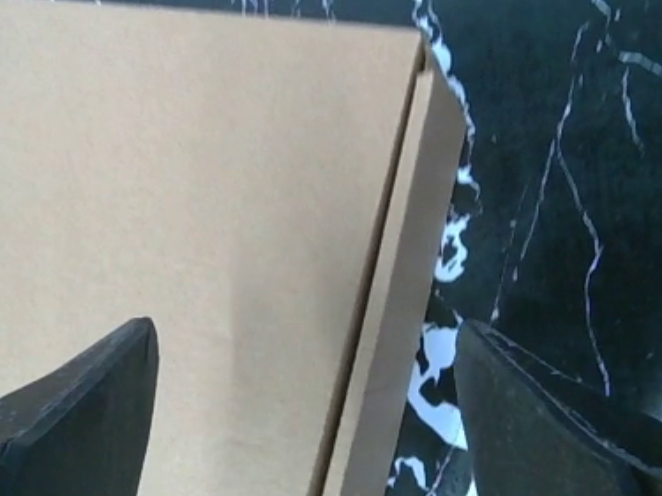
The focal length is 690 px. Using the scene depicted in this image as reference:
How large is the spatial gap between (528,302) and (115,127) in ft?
0.488

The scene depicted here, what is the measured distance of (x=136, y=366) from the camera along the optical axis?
0.128 metres

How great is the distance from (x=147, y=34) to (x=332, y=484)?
15.2 cm

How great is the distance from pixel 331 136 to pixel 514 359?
0.324 ft

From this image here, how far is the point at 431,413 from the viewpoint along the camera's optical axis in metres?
0.241

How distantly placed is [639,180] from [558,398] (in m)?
0.148

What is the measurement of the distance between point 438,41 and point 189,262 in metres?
0.121

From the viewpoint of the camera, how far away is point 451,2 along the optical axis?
0.825 ft

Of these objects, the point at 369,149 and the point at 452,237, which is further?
the point at 452,237

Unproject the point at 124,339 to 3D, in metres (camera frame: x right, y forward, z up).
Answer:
(-0.039, 0.129, -0.017)

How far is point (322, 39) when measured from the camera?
0.201 m

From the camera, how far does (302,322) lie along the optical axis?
0.194m

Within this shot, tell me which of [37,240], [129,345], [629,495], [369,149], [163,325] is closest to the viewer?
[629,495]

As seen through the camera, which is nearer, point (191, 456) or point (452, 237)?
point (191, 456)

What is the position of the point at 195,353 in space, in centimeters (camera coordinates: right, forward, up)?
(-4.1, 20.7, -3.2)

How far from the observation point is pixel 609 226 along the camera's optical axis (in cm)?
22.6

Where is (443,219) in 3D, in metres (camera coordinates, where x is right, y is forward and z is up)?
(0.039, 0.242, 0.010)

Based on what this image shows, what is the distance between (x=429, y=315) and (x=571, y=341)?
4.7 centimetres

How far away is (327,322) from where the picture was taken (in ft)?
0.627

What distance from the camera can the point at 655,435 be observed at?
0.282ft

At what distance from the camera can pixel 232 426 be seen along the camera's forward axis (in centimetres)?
20.0

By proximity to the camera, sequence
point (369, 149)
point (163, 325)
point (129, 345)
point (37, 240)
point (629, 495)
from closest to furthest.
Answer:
point (629, 495) < point (129, 345) < point (369, 149) < point (163, 325) < point (37, 240)

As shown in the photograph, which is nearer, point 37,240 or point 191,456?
point 191,456
